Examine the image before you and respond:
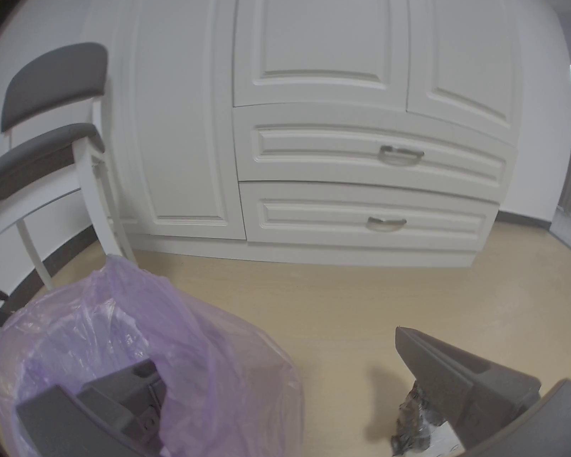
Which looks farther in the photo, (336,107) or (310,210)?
(310,210)

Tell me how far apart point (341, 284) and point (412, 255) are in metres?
0.250

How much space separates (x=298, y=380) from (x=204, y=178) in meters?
0.522

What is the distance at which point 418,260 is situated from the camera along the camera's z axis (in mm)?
493

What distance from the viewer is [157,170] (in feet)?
1.634

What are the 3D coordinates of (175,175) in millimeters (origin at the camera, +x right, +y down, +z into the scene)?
(-325, -156, 497)

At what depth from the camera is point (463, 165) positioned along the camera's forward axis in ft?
1.086

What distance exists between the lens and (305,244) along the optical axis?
1.763 feet

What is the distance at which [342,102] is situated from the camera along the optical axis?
347mm

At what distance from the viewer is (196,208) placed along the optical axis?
0.534 m

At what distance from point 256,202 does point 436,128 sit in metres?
0.490

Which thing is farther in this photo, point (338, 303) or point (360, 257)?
point (360, 257)

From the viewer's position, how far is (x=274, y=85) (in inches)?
13.99

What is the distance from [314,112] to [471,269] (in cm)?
73.4

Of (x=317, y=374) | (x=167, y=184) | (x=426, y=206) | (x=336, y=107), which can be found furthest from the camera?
(x=167, y=184)

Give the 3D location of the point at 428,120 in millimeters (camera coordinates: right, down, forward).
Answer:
(319, -256, 315)

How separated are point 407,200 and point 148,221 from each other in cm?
83.5

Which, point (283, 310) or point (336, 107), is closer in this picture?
point (336, 107)

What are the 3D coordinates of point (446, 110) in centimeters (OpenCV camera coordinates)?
(36.7, -28.8, 29.5)

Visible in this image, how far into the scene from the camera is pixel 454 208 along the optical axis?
1.278 feet

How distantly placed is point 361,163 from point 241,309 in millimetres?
452

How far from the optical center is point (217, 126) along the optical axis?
41.7cm

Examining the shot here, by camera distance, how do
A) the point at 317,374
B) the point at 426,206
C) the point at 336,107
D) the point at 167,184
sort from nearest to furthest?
the point at 317,374, the point at 336,107, the point at 426,206, the point at 167,184
